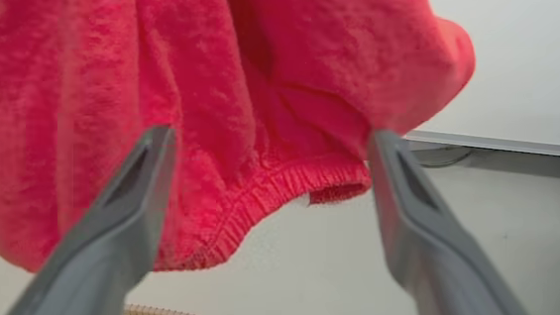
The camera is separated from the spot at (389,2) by 121 mm.
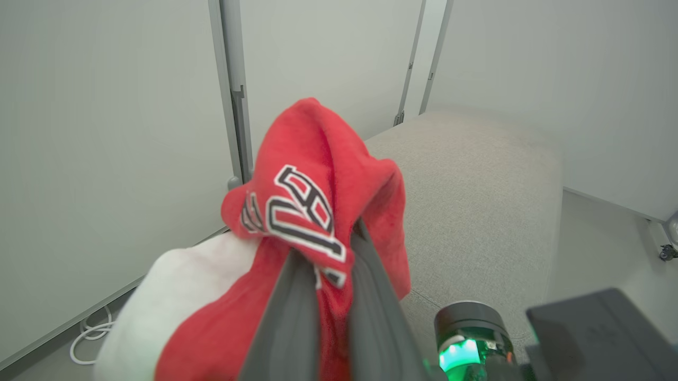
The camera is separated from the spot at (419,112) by 1472 mm.
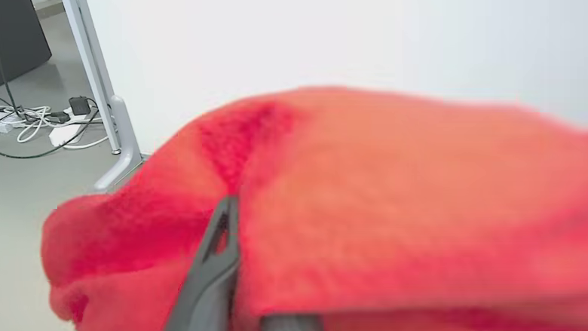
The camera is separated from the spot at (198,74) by 757 mm.
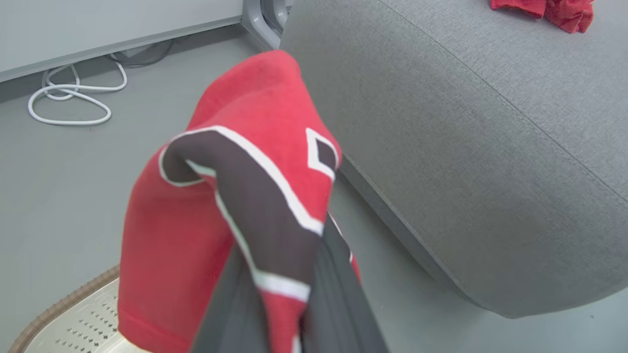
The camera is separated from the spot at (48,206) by 448 mm.
